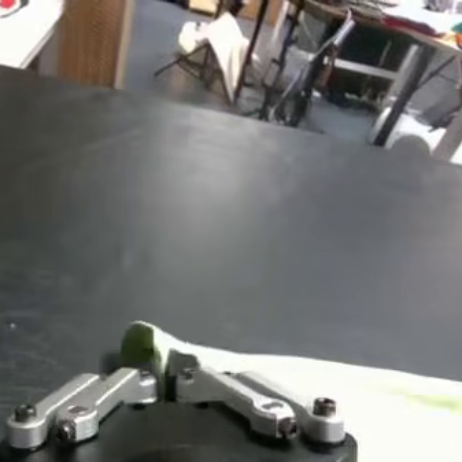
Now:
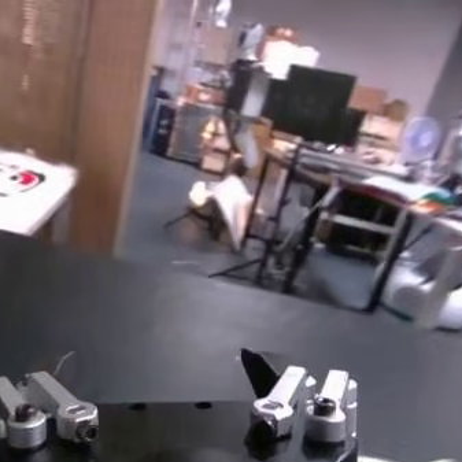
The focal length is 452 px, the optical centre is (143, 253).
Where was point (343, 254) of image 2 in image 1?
[340, 104]
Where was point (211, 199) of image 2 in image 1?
[204, 42]
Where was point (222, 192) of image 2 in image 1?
[215, 34]
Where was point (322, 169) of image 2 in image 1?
[334, 0]
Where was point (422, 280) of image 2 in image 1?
[429, 127]
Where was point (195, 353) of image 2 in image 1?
[251, 202]
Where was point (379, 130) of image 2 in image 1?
out of view
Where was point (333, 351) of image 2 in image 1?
[400, 196]
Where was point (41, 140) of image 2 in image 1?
out of view
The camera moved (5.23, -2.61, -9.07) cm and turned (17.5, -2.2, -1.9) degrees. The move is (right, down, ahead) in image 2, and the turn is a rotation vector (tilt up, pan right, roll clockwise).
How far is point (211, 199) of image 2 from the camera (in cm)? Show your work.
Match in image 1: (204, 42)
Lens distortion: small
Without the rotation = (204, 42) rotated by (-17.5, 2.2, 1.9) degrees = (220, 195)
Parallax in x = 220 - 211 = 9 px, too small to triangulate
Depth by eye ≈ 379.4 cm
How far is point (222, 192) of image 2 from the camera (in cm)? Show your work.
Match in image 1: (215, 34)
Lens distortion: small
Without the rotation = (215, 34) rotated by (-17.5, 2.2, 1.9) degrees = (230, 188)
Parallax in x = 230 - 222 = 8 px, too small to triangulate
Depth by eye ≈ 328.9 cm
